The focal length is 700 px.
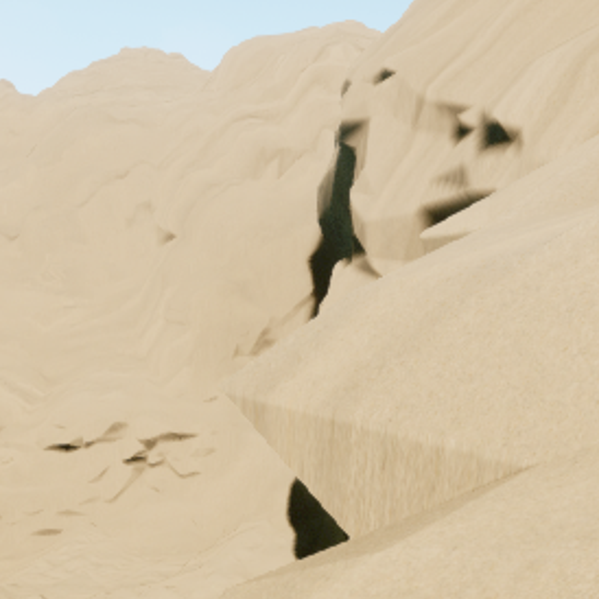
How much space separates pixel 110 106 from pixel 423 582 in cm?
2664

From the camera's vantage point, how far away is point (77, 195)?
23.6 metres

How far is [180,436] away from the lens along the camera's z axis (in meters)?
19.7

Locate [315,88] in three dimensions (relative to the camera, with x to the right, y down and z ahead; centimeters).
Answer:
(43, -665, 2292)

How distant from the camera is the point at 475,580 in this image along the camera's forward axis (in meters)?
1.33

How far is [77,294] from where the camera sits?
2286cm

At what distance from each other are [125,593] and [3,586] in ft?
10.0

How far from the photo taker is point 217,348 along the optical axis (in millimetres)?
20211

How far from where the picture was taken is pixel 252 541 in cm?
1791

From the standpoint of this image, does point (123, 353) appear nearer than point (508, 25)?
No

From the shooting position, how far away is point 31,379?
20711 mm

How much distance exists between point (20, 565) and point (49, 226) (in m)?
10.9

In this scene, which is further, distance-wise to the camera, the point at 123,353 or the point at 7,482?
the point at 123,353

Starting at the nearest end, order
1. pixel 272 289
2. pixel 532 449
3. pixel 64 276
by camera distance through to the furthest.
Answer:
pixel 532 449
pixel 272 289
pixel 64 276

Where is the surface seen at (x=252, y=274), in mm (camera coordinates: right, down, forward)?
(-1446, -691, 20613)

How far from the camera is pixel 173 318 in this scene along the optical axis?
20813mm

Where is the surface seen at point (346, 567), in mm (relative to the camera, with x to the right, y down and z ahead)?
(106, 627, 1603)

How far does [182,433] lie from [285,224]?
22.6ft

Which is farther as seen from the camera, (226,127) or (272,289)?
(226,127)

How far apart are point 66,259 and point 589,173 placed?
21.8 metres

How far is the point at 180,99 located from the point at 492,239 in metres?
24.3

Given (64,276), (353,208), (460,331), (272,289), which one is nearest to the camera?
(460,331)

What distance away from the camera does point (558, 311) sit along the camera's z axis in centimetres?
206
